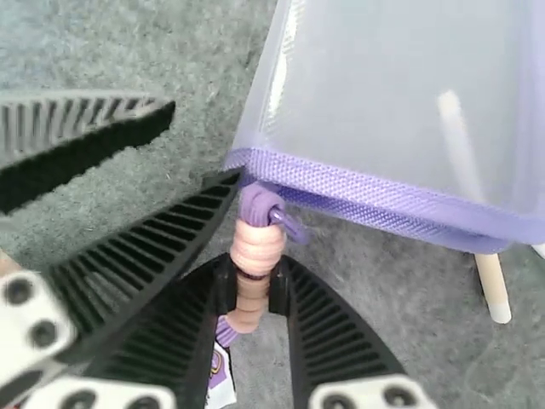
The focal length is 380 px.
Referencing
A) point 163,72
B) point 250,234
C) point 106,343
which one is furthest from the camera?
point 163,72

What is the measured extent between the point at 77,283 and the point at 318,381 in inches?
2.28

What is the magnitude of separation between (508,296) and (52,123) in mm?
260

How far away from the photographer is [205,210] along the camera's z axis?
0.351ft

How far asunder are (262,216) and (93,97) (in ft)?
0.190

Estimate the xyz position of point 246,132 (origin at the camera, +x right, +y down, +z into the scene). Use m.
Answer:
(-0.020, -0.041, 0.219)

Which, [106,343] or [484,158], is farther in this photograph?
[484,158]

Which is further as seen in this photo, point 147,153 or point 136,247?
point 147,153

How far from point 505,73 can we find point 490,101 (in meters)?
0.018

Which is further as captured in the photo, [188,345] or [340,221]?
[340,221]

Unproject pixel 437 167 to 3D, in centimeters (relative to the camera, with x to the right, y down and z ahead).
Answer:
(9.3, -2.2, 22.8)

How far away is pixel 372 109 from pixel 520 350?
183 millimetres

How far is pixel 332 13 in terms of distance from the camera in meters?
0.212

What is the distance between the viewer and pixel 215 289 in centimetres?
11.0

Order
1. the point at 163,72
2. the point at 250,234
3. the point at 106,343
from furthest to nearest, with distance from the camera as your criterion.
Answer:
the point at 163,72 > the point at 250,234 > the point at 106,343

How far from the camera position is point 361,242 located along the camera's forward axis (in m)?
0.232

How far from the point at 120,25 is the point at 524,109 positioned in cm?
23.4

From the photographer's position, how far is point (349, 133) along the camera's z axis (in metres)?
0.222

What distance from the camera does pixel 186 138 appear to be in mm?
218

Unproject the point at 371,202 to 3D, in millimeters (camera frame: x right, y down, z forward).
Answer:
(32, -1, 136)

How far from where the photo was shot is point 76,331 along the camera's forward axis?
8.3 cm

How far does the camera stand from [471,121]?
22.5 cm

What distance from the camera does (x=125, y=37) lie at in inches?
8.21
